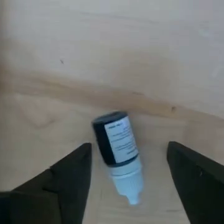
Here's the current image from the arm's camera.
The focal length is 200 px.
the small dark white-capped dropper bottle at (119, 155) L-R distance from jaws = Left: 6 mm
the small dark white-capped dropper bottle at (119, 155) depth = 93 mm
